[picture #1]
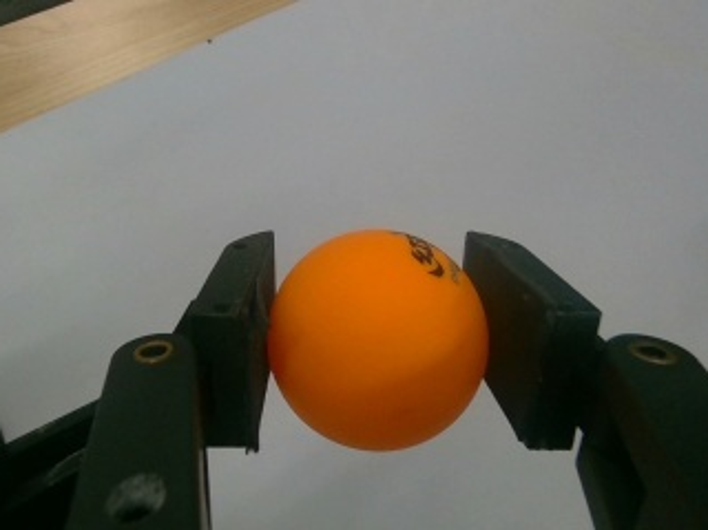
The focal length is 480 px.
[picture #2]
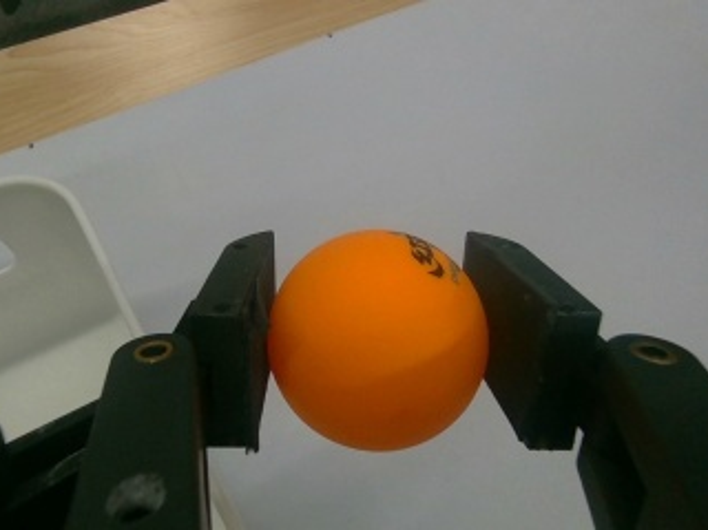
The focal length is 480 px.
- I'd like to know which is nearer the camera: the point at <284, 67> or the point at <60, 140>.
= point at <60, 140>
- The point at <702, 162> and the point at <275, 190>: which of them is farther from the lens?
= point at <702, 162>
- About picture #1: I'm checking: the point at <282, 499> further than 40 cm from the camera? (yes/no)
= No.
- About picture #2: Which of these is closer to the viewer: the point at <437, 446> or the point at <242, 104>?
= point at <437, 446>
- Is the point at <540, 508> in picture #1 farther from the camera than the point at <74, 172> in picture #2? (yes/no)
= No.
